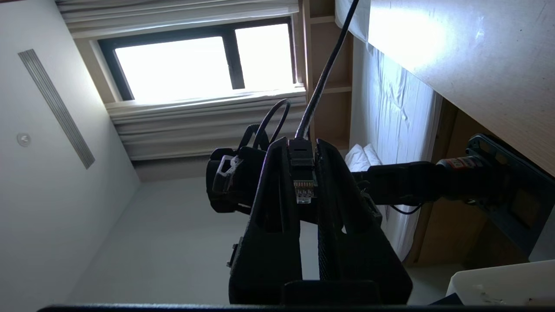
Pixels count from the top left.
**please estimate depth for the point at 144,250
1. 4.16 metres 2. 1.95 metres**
2

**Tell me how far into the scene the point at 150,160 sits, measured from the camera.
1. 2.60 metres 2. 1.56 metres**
1

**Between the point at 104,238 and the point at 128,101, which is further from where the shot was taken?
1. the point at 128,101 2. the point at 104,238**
1

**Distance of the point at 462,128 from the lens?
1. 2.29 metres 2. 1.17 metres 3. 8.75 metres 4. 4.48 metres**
2

